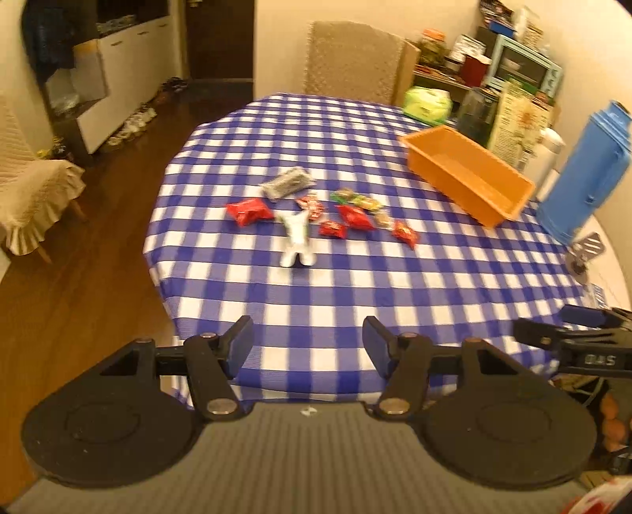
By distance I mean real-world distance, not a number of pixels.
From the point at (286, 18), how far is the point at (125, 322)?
Roughly 165.4 cm.
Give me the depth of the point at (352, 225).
That's 43.0 cm.
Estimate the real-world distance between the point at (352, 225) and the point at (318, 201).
Around 8.9 cm, point to point.
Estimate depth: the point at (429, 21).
Roughly 109.1 cm from the viewpoint.
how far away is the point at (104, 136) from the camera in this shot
The camera is 177.3 cm from the point at (104, 136).
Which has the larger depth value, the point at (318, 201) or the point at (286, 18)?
My answer is the point at (286, 18).
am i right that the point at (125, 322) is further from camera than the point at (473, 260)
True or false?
true
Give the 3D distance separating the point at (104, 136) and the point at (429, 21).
Around 234.3 cm, point to point.
